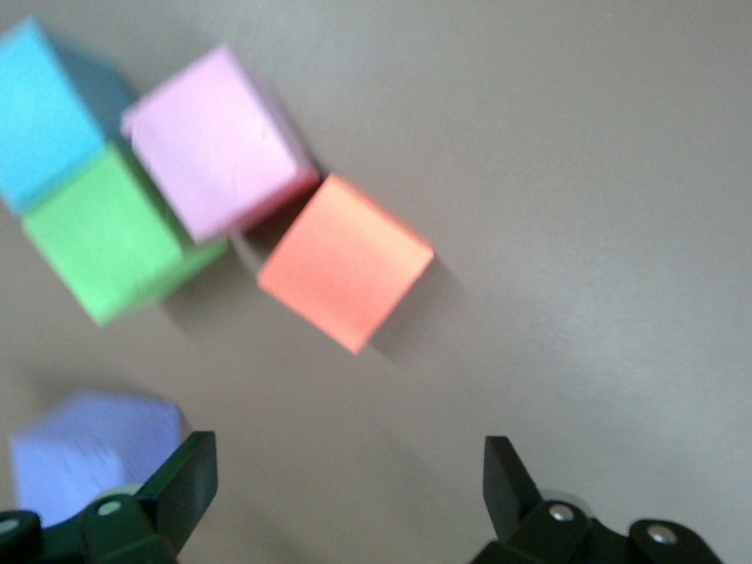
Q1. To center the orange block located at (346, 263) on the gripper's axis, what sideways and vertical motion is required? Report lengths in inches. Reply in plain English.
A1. Aligning the claw with the orange block located at (346, 263) in the tool frame takes 0.2 inches left and 2.7 inches up.

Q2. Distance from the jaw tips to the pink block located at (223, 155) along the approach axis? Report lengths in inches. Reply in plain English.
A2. Projected onto the approach axis, the distance from the fingertips to the pink block located at (223, 155) comes to 2.1 inches.

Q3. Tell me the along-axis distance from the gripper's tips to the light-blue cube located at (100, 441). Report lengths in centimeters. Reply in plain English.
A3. Along the gripper's pointing direction, the light-blue cube located at (100, 441) lies ahead of the fingertips by 8.8 centimeters.

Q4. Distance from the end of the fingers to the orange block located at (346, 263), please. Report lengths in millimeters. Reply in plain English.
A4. The straight-line distance between the gripper tips and the orange block located at (346, 263) is 88 millimeters.

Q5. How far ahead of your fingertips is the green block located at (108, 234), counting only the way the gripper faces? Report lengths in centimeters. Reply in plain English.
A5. Along the tool axis, the green block located at (108, 234) sits beyond the tool tip by 6.0 centimeters.

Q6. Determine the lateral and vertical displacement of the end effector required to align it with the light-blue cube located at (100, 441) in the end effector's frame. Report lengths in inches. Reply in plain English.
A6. In gripper coordinates, pointing the fingers straight at the light-blue cube located at (100, 441) calls for a shift of 5.8 inches left and 1.3 inches down.

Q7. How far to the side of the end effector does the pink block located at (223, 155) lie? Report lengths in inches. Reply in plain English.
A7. I need to move sideways to line up with the pink block located at (223, 155), and the move is 2.4 inches left.

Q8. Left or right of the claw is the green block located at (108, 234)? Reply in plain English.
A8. The lateral correction needed for the green block located at (108, 234) is to the left.

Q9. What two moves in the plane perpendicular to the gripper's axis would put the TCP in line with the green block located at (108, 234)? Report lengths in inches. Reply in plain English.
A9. To line the gripper up with the green block located at (108, 234) in its own frame, it should move 4.7 inches left and 3.3 inches up.

